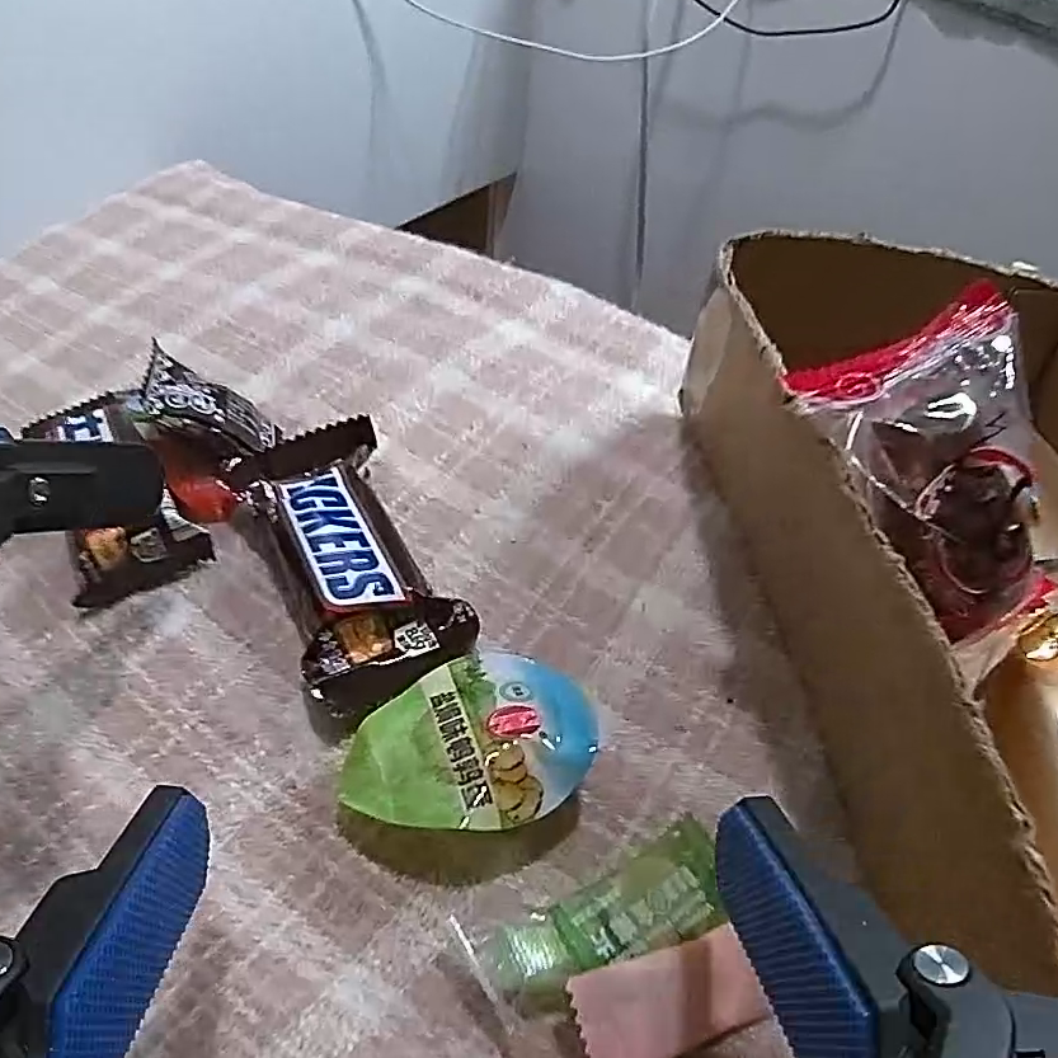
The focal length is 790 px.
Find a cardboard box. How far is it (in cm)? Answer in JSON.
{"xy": [941, 827], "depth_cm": 11.1}
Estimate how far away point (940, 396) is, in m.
0.129
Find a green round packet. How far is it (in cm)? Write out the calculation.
Location: (489, 742)
Opposite edges: (355, 734), (597, 745)
Size in the image = sqrt((597 - 355)^2 + (745 - 734)^2) = 242 px
Physical size: about 4.8 cm
Distance = focal length * physical size / size in the image = 790 * 4.8 / 242 = 15.7 cm
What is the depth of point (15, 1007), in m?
0.064
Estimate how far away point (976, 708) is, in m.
0.100
